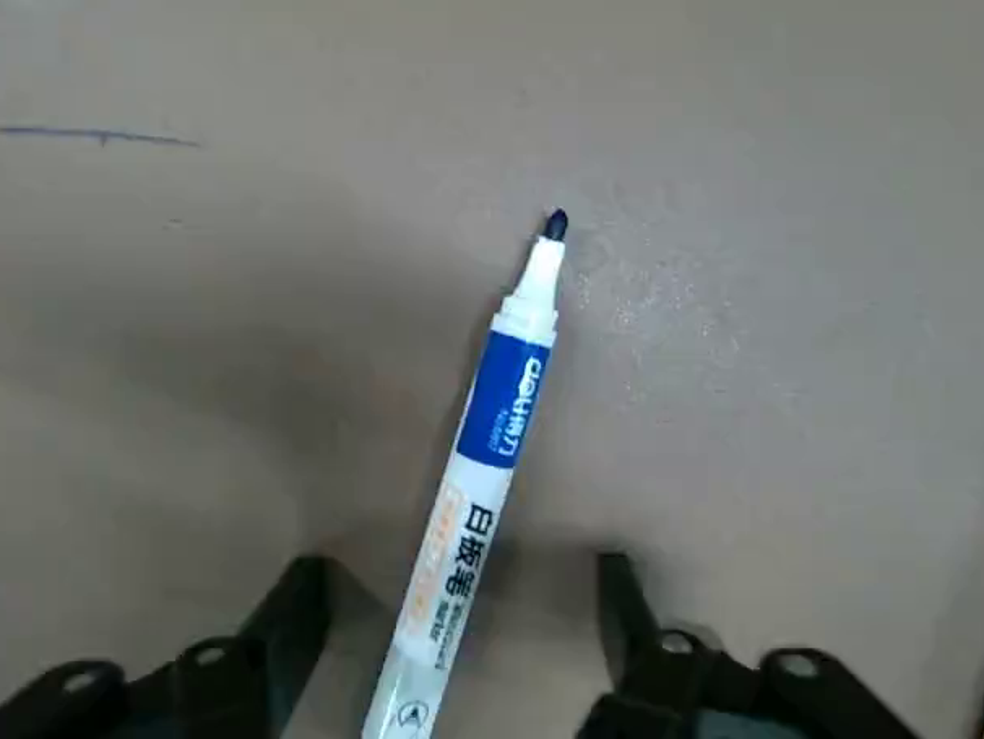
What side-to-side motion aligns the claw with the marker at [502, 398]?
Answer:
0.9 centimetres right
in gripper frame, up/down to the marker at [502, 398]?
Answer:
4.6 centimetres up
